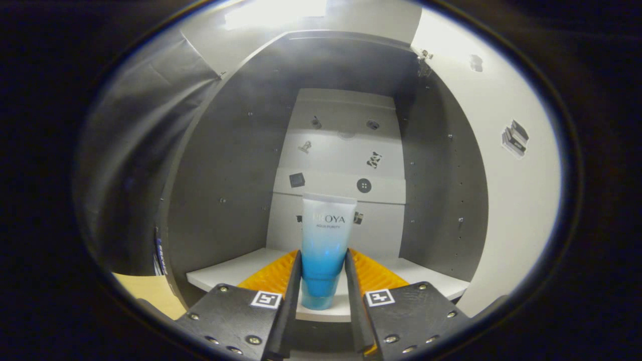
Point (279,299) further away than point (403,203)? Reply YES or NO.
=> NO
Depth of point (256,109) from the viewer, in mm?
=> 268
Point to an open grey-walled cabinet, then give the depth in mm.
=> (225,165), 215 millimeters
Locate the white cabinet shelf and estimate the distance from the camera (mm).
=> (225,273), 169 millimeters
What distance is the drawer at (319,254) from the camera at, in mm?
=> not in this picture
